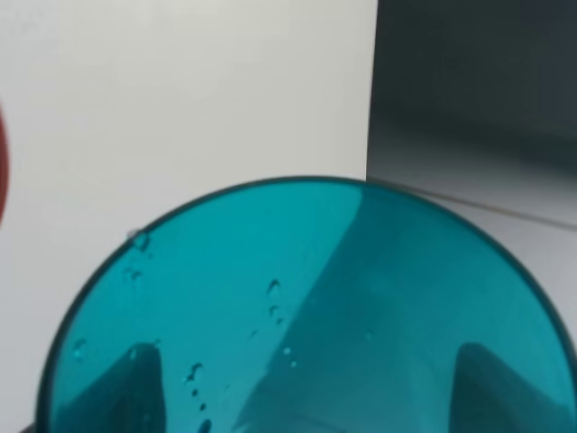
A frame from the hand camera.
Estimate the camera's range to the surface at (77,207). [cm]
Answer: 25.8 cm
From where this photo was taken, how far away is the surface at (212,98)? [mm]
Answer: 322 mm
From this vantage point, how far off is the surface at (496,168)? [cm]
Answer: 79.9 cm
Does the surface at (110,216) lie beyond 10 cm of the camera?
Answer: yes
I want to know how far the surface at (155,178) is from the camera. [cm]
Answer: 29.9 cm
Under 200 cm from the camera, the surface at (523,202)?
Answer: yes
